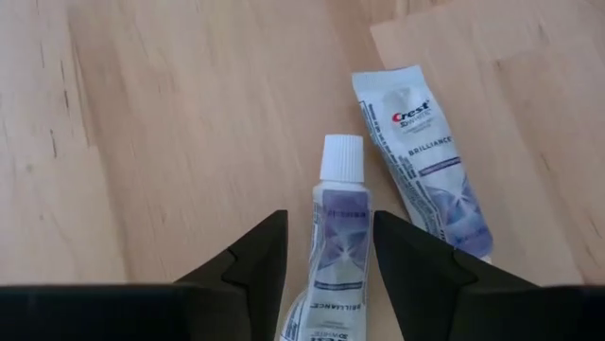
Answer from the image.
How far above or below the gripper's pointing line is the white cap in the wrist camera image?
26 millimeters up.
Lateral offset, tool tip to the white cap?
4 millimeters right.
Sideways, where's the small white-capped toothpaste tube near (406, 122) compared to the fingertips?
30 millimeters right.
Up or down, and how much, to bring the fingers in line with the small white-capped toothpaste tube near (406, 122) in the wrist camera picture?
33 millimeters up.
